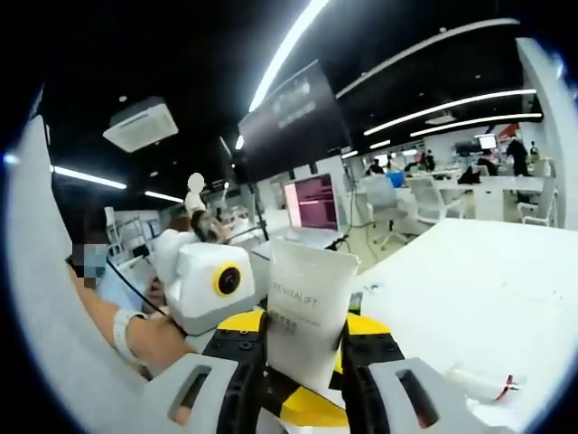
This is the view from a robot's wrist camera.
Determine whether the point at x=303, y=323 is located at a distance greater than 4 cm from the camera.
yes
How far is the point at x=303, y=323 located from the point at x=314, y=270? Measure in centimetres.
Approximately 3.0 cm.
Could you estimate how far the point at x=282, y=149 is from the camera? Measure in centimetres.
I'd estimate 73.3 cm.
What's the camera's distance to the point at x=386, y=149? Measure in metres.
I'd say 4.763 m.
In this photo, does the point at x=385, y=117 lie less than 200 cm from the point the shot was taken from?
no
